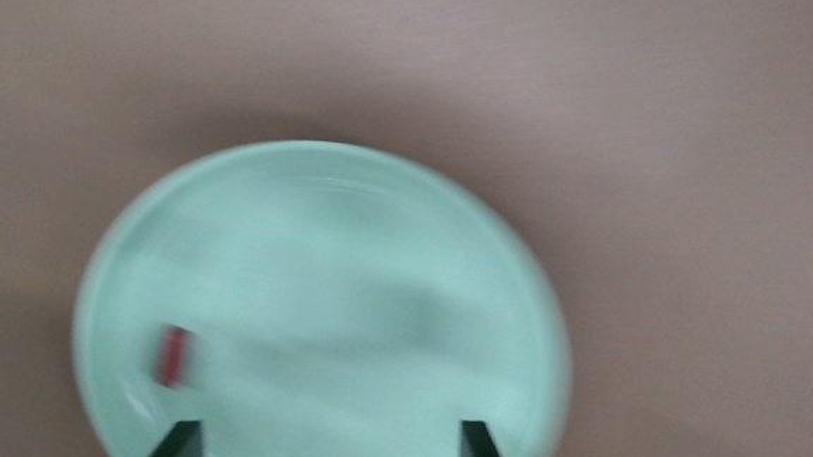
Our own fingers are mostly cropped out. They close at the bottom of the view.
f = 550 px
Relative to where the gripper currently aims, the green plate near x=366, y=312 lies 1.0 centimetres to the right and 2.3 centimetres up.
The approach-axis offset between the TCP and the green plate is 7.0 centimetres.
